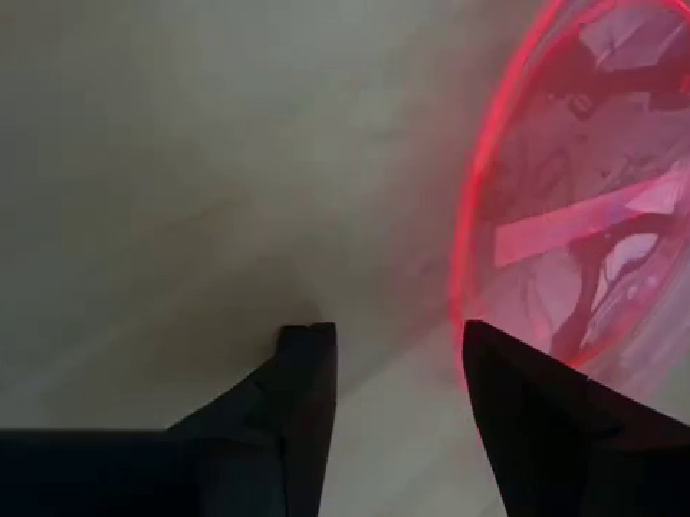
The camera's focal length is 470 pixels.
**Question:** closest to cam between pixel <174, 122> and pixel <339, 434>?
**Answer:** Pixel <174, 122>.

**Question:** What is the depth value of pixel <135, 221>? Report lengths in centimetres. A rough figure will do.
**Answer:** 8 cm.

**Question:** Pixel <174, 122> is how far from pixel <233, 266>? Report lengths in centimetres. A rough figure will do.
**Answer:** 3 cm.

**Question:** Length of the straight line joining pixel <167, 155> and pixel <189, 397>? Report lengths in centimetres. A rough figure will do.
**Answer:** 5 cm.

